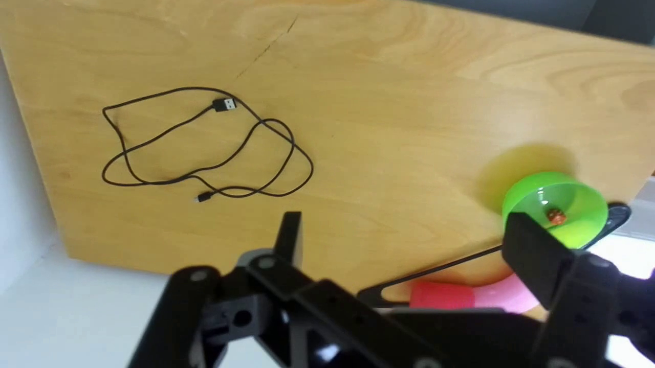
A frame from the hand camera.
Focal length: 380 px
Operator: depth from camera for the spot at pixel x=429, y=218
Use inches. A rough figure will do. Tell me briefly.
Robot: Roughly 21 inches.
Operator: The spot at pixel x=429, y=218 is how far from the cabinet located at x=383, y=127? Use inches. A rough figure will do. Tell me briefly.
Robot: 6 inches
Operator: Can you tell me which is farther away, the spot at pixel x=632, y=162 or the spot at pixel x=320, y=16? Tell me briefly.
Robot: Probably the spot at pixel x=632, y=162.
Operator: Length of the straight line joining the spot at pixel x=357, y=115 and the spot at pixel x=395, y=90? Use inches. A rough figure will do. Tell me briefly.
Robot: 2 inches or so.
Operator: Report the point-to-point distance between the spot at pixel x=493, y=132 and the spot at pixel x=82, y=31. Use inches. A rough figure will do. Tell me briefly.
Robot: Straight line: 19 inches.
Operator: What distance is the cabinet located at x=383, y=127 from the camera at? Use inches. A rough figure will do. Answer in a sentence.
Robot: The camera is 18 inches from the cabinet located at x=383, y=127.
